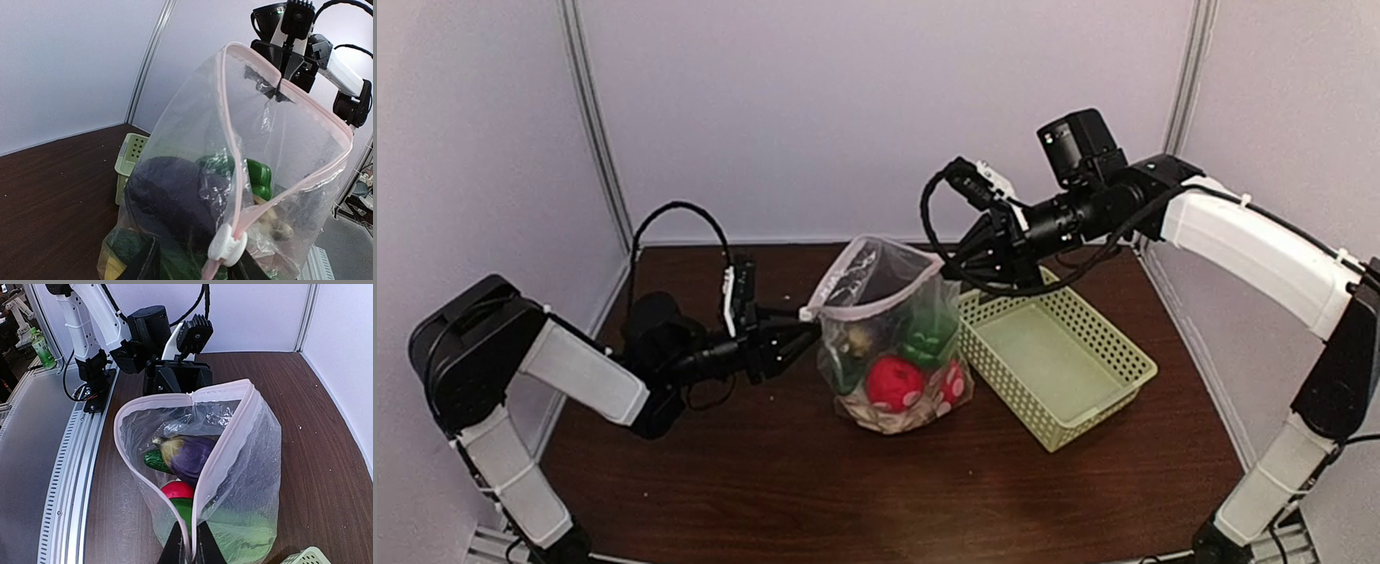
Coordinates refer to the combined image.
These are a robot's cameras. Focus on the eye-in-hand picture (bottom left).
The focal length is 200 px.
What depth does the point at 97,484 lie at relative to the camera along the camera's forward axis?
0.403m

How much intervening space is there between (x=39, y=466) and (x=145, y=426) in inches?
17.90

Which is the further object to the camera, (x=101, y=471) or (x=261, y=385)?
(x=261, y=385)

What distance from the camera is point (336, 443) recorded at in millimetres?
427

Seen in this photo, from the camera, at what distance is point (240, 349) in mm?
738

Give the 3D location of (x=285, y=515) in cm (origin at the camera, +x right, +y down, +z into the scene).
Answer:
(19.4, 18.7, 33.8)

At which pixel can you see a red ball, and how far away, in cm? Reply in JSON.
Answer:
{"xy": [177, 489], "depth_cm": 21.4}

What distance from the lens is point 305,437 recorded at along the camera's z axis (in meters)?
0.446

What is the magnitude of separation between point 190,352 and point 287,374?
0.475 metres

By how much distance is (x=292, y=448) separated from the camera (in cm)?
43.0

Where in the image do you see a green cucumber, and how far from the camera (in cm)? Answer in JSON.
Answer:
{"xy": [154, 461], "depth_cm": 20.6}

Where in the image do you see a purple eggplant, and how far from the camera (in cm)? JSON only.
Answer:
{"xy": [195, 453], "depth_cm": 19.0}

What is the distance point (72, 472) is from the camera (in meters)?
0.420

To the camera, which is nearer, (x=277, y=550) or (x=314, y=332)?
(x=277, y=550)

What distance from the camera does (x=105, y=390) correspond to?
57.9cm

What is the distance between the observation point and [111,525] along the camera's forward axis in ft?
1.133

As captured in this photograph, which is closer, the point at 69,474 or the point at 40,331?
the point at 69,474

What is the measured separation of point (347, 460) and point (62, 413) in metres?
0.842

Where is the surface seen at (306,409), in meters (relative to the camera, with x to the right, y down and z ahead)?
(0.337, -0.037, 0.502)

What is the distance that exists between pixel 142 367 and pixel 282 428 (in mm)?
363
